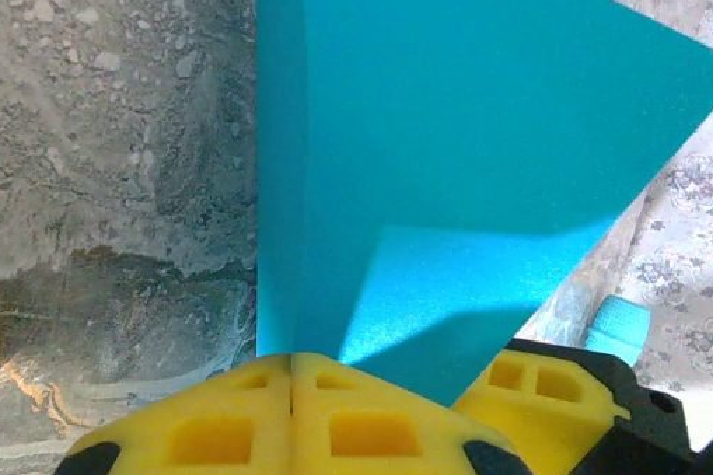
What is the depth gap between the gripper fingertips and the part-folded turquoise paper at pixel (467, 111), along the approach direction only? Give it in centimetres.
The part-folded turquoise paper at pixel (467, 111) is 2 centimetres ahead.
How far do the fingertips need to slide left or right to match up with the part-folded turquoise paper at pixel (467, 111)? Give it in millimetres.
Something like 31 millimetres right.
